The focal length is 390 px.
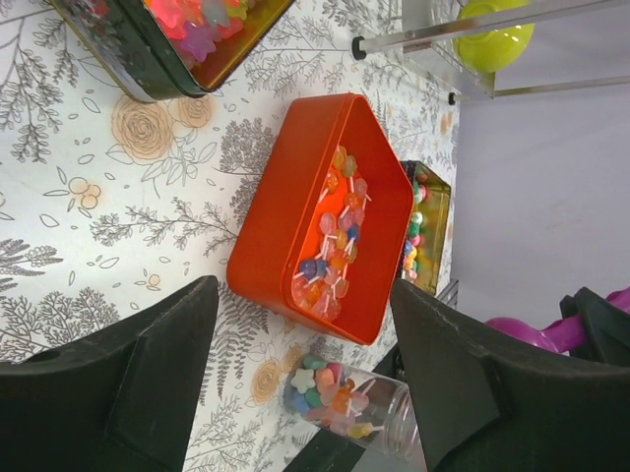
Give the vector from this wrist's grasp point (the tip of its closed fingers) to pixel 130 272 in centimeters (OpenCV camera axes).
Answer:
(-10.3, 0.2, 7.7)

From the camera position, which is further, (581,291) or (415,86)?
(415,86)

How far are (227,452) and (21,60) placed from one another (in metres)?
0.301

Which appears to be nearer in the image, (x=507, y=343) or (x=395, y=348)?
(x=507, y=343)

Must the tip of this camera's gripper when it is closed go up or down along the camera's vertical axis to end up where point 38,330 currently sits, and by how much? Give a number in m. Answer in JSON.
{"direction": "down", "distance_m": 0.027}

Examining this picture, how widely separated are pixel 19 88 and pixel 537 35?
0.854 meters

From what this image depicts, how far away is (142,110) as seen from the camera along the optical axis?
0.221 meters

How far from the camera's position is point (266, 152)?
0.312 m

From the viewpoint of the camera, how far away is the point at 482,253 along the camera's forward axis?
865 millimetres

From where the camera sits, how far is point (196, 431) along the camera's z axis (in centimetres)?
28.4

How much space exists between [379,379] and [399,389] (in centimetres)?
2.2

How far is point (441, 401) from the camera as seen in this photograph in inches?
3.65

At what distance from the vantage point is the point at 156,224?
0.237m

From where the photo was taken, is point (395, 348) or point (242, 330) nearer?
point (242, 330)

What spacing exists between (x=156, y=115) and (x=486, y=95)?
23.94 inches

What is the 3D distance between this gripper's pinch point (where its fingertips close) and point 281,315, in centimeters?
20.1

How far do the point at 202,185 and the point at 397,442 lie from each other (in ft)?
0.838

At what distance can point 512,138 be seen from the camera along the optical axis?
30.87 inches

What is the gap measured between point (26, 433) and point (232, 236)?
242 mm

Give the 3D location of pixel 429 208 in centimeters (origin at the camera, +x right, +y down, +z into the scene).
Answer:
(19.2, -4.8, 60.5)

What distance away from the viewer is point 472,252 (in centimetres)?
87.8

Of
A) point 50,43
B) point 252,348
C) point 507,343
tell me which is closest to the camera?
point 507,343

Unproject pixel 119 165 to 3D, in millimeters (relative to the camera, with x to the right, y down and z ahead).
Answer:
(-104, -41, 214)

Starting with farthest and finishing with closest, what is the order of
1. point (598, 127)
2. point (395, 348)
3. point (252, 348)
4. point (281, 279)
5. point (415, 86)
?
point (598, 127), point (395, 348), point (415, 86), point (252, 348), point (281, 279)

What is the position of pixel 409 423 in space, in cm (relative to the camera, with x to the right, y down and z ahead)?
(8.3, 15.1, 31.4)

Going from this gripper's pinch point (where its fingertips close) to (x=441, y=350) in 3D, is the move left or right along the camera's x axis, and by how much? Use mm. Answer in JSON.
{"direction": "right", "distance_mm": 34}

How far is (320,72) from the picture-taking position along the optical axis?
36.3 centimetres
